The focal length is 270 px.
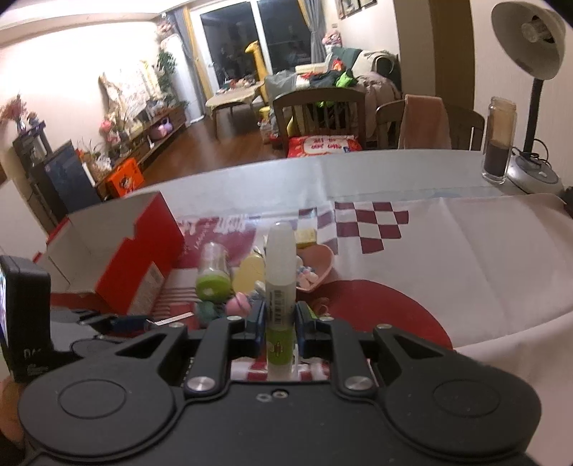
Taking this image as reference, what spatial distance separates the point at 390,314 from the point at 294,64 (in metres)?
4.825

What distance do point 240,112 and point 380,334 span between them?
4.432 meters

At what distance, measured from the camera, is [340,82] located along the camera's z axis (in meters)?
1.582

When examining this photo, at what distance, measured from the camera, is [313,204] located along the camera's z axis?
46.0cm

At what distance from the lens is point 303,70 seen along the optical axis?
11.778 ft

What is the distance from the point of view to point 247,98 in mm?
2873

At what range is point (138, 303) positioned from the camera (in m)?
0.315

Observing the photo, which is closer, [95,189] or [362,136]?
[362,136]

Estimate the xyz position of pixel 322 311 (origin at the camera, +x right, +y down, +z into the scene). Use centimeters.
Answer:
(4.7, 7.4, 29.7)

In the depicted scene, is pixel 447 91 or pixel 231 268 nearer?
pixel 231 268

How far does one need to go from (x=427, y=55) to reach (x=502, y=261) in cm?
196.0

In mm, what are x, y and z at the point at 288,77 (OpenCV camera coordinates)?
(68, -1500, 2056)

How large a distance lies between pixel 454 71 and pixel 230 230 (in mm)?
2182

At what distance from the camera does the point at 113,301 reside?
268 millimetres

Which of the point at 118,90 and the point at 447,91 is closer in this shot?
the point at 447,91

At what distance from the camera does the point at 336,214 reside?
0.405 metres

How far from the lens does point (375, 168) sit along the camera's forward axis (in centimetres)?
51.6
